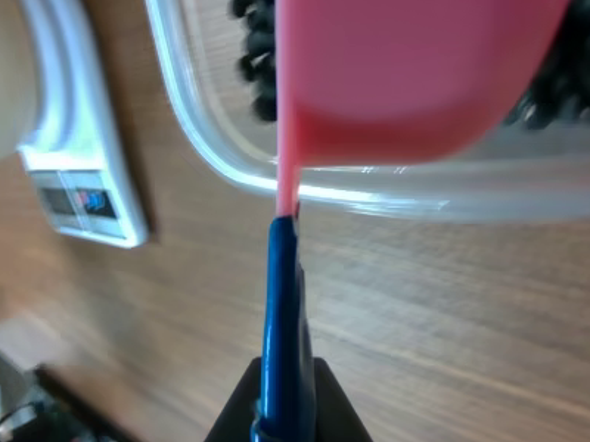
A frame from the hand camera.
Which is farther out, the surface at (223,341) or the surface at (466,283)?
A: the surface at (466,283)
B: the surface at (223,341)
B
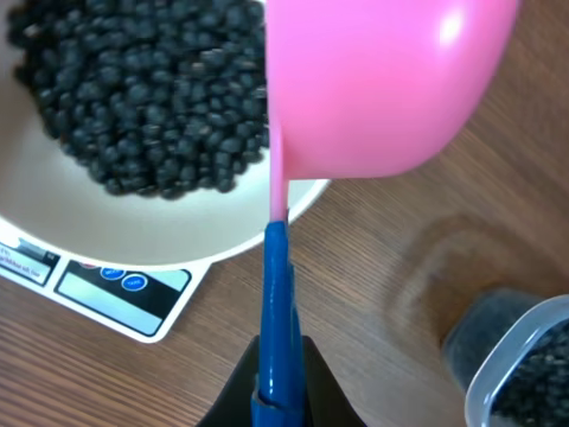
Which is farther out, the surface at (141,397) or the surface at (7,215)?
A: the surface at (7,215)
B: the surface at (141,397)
B
